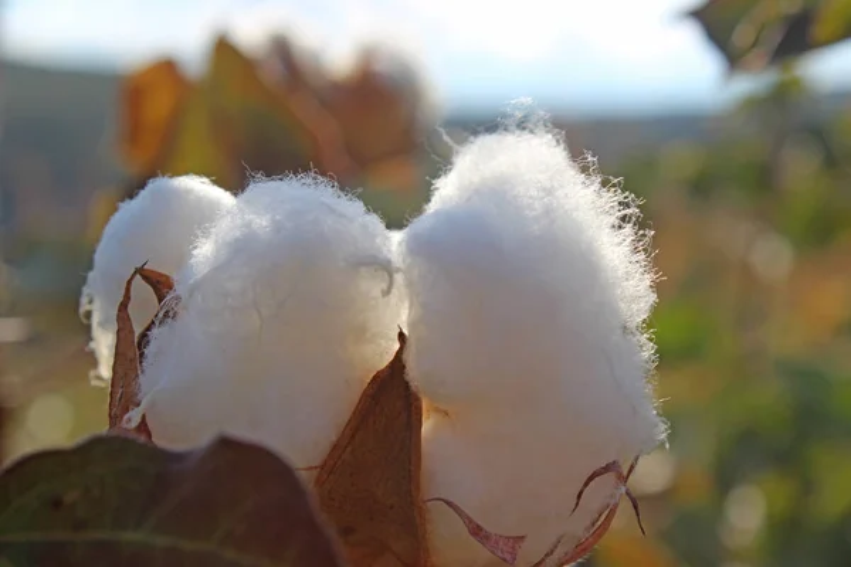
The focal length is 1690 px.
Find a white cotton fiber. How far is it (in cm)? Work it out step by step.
Position in the image: (275, 323)
Edges: (193, 445), (352, 199)
Size in the image = sqrt((352 - 193)^2 + (445 - 199)^2) = 293 px
True size: about 3.8 cm
Distance = focal length * true size / size in the image = 1690 * 3.8 / 293 = 21.9 cm
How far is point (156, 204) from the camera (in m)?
0.242
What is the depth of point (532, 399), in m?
0.219
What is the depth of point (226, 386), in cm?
21.8
